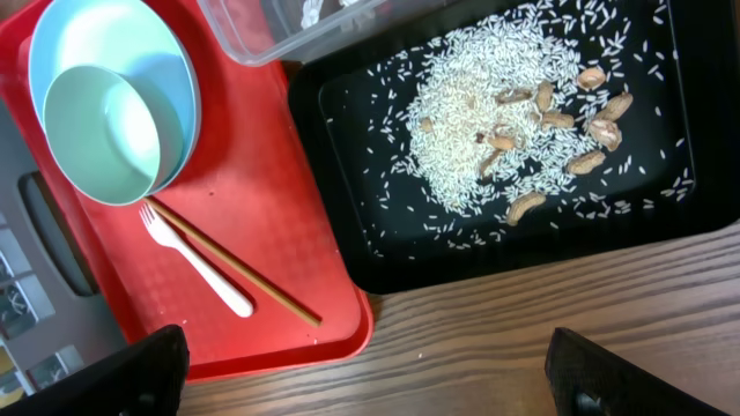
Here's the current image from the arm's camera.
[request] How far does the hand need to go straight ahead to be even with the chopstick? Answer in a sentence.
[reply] In the gripper's forward direction, the gap from the tips to the chopstick measures 26.2 cm.
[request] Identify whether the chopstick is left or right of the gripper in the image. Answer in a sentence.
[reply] To line up with the chopstick, the gripper must shift left.
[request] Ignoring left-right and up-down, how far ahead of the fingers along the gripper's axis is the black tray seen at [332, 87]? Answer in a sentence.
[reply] Looking down the gripper's axis, the fingertips are behind the black tray by 24.6 cm.
